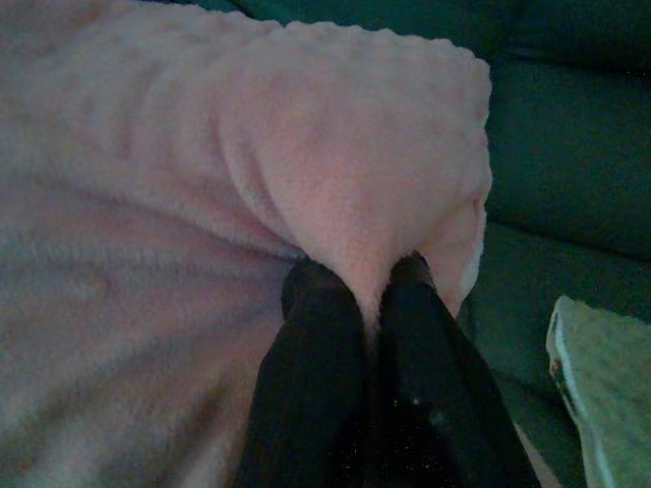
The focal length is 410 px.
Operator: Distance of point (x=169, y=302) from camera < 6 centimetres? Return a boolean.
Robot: False
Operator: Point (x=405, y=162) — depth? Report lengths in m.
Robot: ~0.093 metres.
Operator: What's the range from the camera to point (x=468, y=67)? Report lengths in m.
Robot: ~0.174 metres.
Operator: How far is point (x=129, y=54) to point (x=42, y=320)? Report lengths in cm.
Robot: ~8.8 centimetres.
